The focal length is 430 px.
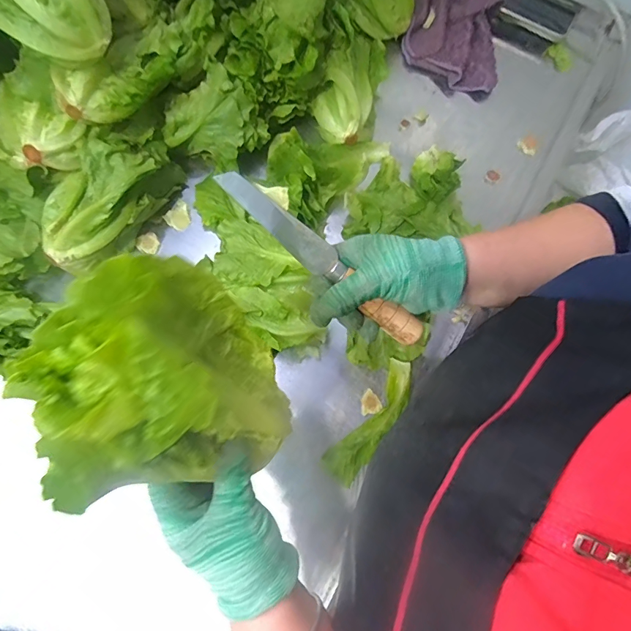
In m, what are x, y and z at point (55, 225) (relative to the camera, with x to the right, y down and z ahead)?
(-0.271, -0.094, 0.444)

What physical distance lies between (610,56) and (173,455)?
79.0 cm

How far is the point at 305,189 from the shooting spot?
499mm

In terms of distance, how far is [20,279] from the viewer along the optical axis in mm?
463

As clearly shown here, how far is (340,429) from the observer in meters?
0.467

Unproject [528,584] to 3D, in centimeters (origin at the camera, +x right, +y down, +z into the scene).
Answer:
(9.6, 12.1, 19.2)

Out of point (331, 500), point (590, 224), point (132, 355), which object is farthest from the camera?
point (331, 500)

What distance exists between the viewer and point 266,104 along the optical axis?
1.697 ft

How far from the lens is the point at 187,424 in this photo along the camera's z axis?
8.59 inches

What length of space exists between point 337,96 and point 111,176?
0.903 feet

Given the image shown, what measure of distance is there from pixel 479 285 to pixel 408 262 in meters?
0.061

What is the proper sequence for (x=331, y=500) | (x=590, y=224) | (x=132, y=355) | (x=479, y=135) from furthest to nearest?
(x=479, y=135), (x=331, y=500), (x=590, y=224), (x=132, y=355)

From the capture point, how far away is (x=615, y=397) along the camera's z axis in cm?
21.5

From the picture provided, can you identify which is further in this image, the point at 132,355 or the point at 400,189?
the point at 400,189

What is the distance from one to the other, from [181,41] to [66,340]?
38.7cm

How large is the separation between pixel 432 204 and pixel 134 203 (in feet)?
1.120

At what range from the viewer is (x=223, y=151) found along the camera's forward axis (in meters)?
0.506

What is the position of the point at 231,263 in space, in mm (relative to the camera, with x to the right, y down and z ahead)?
(-95, -58, 481)

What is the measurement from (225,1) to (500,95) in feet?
1.248

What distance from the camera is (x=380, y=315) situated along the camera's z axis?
0.352 m

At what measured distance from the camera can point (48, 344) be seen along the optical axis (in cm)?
21.1

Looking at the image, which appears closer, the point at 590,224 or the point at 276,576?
the point at 276,576

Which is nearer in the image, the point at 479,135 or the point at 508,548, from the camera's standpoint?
the point at 508,548
